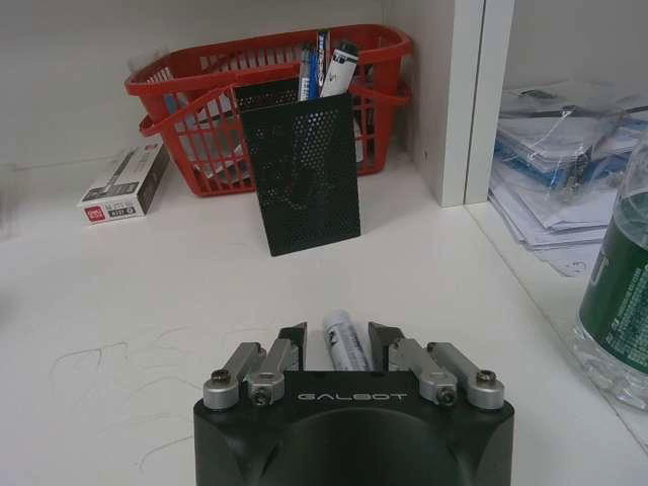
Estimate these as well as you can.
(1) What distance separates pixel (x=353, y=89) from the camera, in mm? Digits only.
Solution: 317
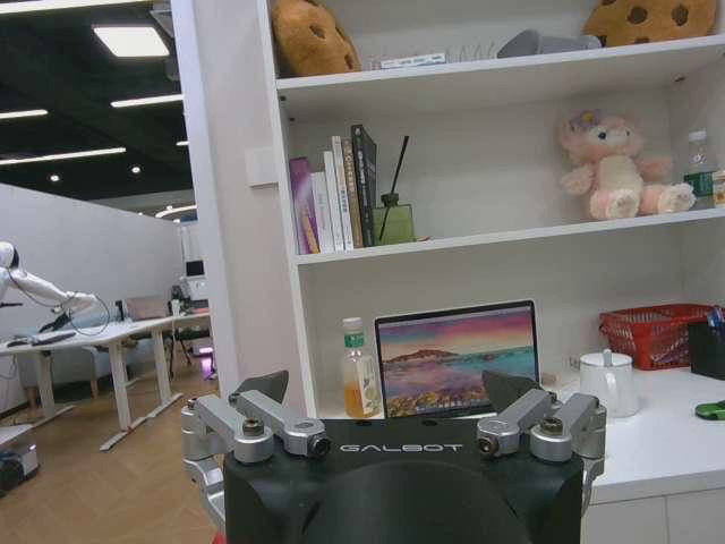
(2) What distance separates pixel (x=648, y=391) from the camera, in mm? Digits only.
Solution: 881
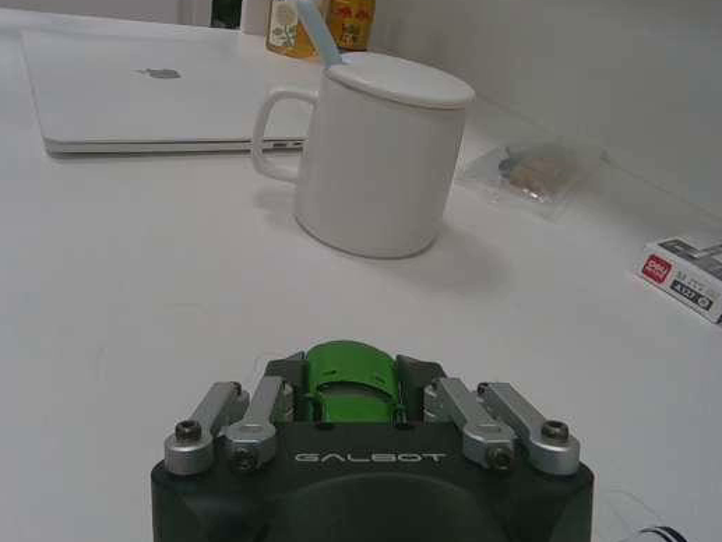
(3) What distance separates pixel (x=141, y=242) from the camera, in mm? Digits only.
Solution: 279
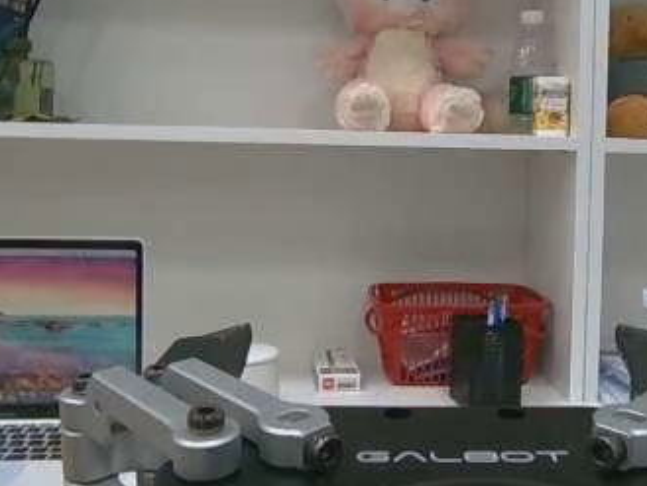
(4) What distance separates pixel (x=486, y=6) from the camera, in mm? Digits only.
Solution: 1167
